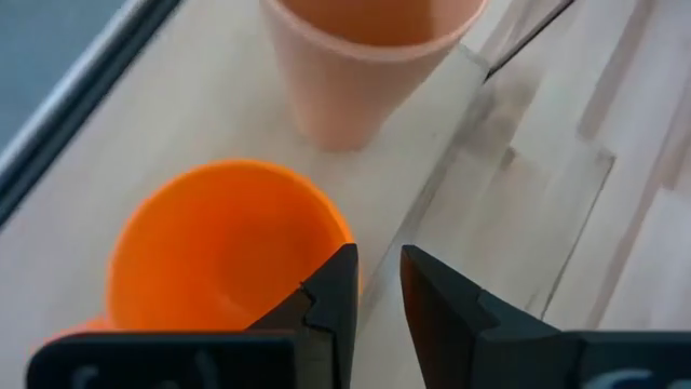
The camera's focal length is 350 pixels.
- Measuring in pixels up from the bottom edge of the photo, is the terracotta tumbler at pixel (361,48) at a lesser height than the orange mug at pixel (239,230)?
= no
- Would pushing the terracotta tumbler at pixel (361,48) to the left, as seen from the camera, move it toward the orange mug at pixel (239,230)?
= yes
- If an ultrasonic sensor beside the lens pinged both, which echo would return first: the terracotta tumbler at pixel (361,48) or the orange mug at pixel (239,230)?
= the terracotta tumbler
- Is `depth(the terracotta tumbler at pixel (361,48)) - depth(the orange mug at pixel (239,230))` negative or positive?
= negative
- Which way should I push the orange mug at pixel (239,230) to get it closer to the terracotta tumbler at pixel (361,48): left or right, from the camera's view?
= right
